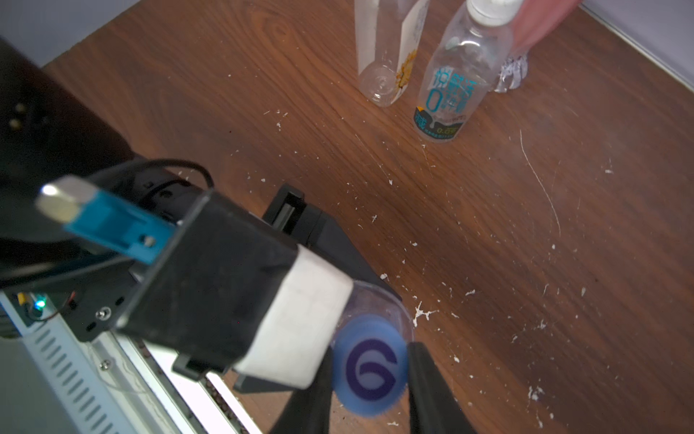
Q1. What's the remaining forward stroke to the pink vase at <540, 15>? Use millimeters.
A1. 263 millimeters

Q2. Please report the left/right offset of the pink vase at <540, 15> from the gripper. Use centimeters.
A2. 19 centimeters to the right

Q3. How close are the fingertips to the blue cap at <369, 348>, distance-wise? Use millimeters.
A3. 18 millimeters

